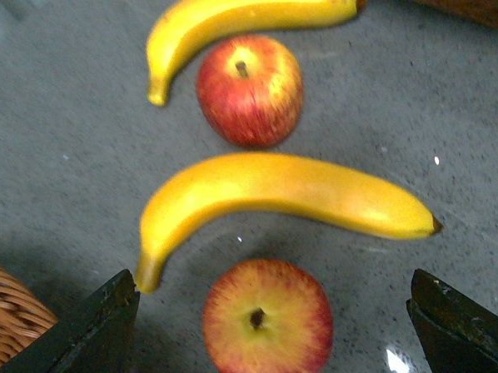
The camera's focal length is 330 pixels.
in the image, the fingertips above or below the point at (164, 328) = above
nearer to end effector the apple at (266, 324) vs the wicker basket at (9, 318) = apple
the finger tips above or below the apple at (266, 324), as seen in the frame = above
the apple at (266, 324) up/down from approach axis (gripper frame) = 2.2 inches down
